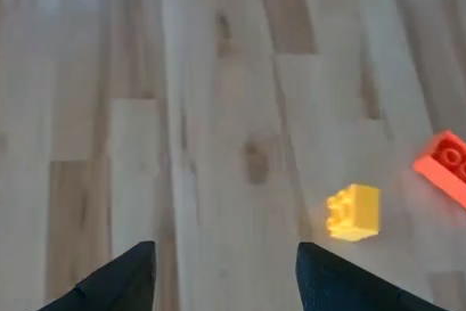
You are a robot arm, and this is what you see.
If an outpainting tool extended the scene outward past the orange block seen at (464, 174), away from the yellow block seen at (354, 211), which border would grow, left or right?
Answer: right
Rotate the picture 270 degrees clockwise. Does the yellow block seen at (354, 211) end up above or below the orange block seen at (464, 174)?
Answer: below
